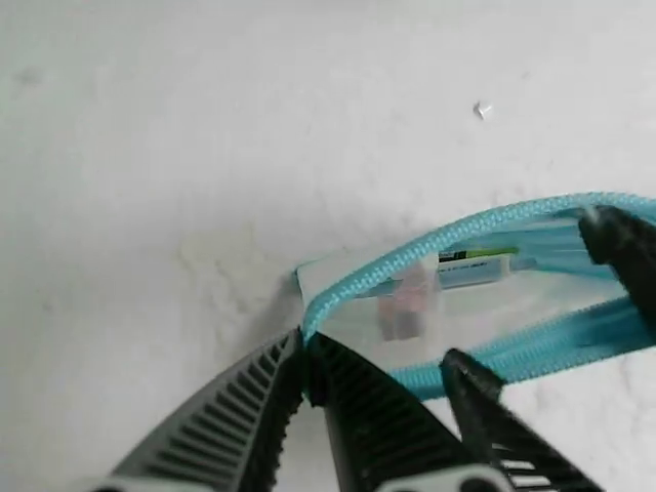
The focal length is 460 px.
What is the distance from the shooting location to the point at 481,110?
1.044ft

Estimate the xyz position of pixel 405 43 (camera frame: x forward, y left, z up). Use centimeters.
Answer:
(32.3, -6.1, 13.6)

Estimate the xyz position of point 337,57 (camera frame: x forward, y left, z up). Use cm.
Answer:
(32.2, -1.4, 12.5)

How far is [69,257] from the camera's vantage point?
0.304 m

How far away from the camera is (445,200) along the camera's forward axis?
31.1cm

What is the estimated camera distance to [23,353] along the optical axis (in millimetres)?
295

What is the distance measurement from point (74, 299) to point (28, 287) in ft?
0.101

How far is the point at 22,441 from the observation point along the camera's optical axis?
28.9 centimetres

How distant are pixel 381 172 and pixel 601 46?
17.9 cm

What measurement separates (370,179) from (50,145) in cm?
21.5

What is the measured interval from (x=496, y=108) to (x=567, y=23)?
8.1cm

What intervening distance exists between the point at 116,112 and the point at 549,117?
11.55 inches

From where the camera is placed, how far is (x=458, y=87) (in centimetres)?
32.0

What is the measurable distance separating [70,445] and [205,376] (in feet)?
0.301

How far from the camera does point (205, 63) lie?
1.049ft

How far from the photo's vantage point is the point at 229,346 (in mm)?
298

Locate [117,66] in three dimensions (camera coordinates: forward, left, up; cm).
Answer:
(31.8, 13.6, 11.8)

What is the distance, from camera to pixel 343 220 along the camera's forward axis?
1.015ft
